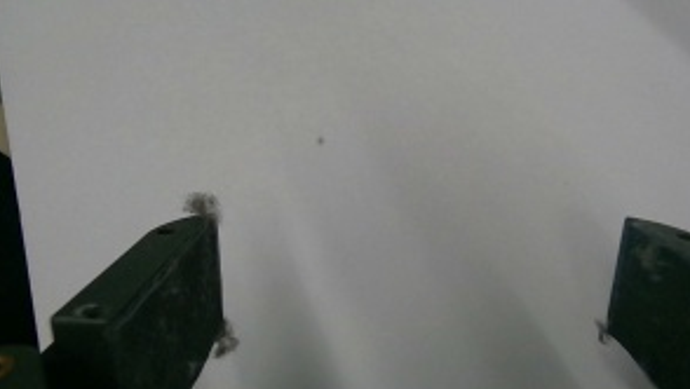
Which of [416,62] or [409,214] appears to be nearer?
[409,214]

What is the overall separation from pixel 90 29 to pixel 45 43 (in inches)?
0.65

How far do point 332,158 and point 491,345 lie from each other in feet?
0.22

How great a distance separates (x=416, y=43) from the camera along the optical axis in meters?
0.17

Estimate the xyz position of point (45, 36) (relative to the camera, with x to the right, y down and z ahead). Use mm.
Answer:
(-109, -58, 191)

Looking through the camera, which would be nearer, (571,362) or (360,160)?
(571,362)

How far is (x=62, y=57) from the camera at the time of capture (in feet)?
0.60

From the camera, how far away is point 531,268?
0.12m

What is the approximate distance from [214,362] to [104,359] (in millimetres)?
60

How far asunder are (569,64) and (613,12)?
0.03m

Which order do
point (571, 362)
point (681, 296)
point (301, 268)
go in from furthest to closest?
point (301, 268)
point (571, 362)
point (681, 296)

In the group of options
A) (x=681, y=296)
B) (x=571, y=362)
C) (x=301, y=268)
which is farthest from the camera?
(x=301, y=268)

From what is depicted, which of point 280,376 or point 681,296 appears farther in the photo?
point 280,376

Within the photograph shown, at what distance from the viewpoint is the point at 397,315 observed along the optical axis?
12.0 cm

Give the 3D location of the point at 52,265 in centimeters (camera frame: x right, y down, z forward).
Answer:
(-7.8, 1.9, 13.9)

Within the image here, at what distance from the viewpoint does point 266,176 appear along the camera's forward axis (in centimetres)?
14.6

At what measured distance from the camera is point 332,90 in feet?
0.53

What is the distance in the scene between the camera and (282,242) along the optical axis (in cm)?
13.4

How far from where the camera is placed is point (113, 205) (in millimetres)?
148

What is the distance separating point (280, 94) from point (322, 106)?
0.049ft

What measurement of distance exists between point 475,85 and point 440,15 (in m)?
0.03

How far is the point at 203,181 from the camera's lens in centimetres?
14.8

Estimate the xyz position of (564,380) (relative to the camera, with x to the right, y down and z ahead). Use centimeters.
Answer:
(4.8, 4.1, 10.8)
